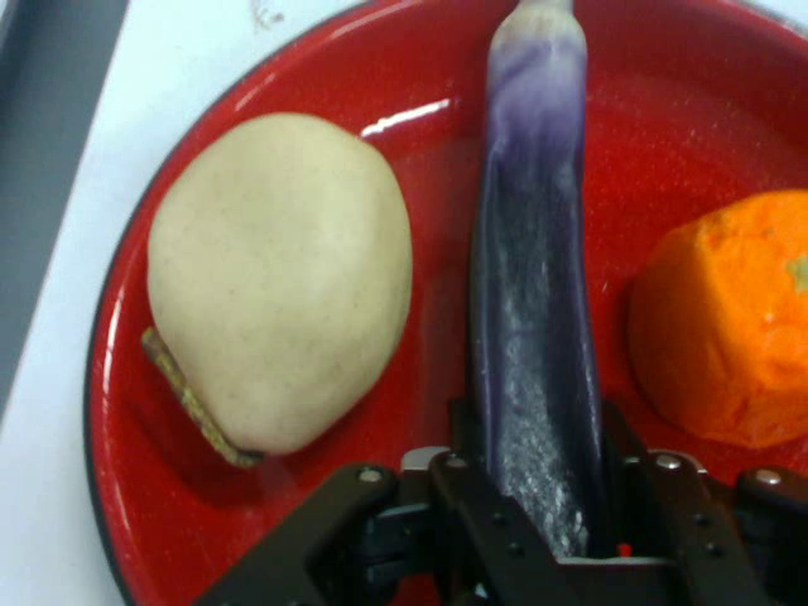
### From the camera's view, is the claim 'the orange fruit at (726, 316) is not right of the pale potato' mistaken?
yes

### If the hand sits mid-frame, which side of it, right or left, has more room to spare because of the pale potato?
right

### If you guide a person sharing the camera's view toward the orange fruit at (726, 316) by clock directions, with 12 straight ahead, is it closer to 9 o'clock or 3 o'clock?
3 o'clock

